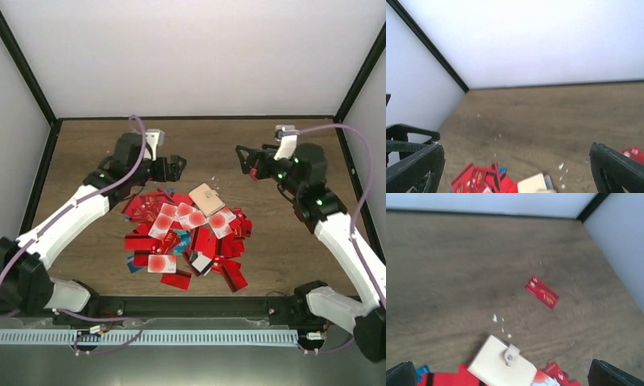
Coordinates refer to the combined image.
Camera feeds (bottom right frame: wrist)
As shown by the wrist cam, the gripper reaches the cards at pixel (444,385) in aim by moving down.
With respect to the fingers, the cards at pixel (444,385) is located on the left.
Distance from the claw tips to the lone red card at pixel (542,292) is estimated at 38.6 centimeters.
